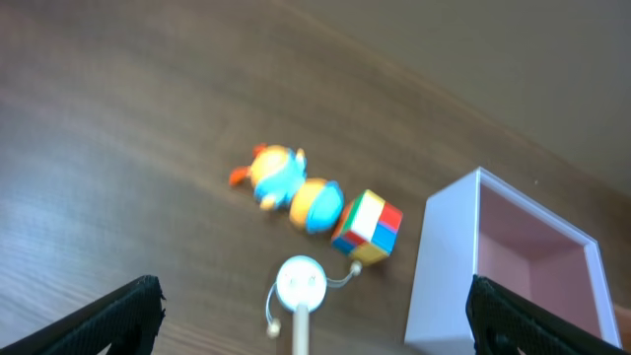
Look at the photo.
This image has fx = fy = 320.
Operator: How far back from the lens is the surface at column 283, row 195, in centimeters? Answer in JSON.
Robot: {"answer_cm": 32.4}
Operator: How much farther from the viewer is the surface at column 331, row 117 than the surface at column 471, row 227, in centimeters? Answer in JSON.
Robot: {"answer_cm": 12.3}
Operator: I want to know how far the surface at column 291, row 257 is from the camera. Answer in centimeters. Answer in JSON.
Robot: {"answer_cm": 32.7}
